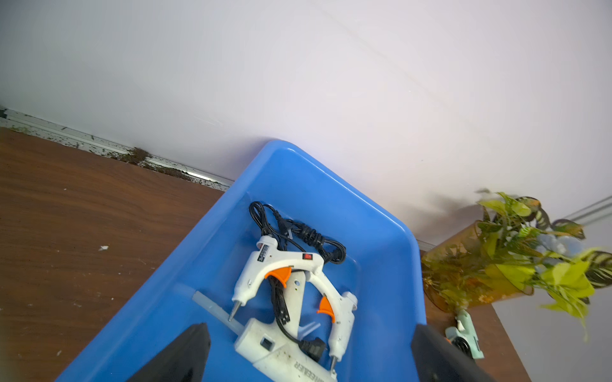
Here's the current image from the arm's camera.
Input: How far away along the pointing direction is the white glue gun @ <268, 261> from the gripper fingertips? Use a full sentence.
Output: The axial distance from the jaws to the white glue gun @ <268, 261> is 178 mm.
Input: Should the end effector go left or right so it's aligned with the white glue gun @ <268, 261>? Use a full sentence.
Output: To bring the tool in line with the white glue gun @ <268, 261>, nudge it left.
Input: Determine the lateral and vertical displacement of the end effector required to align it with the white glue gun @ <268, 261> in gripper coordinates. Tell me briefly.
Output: Shift 53 mm to the left and 116 mm down.
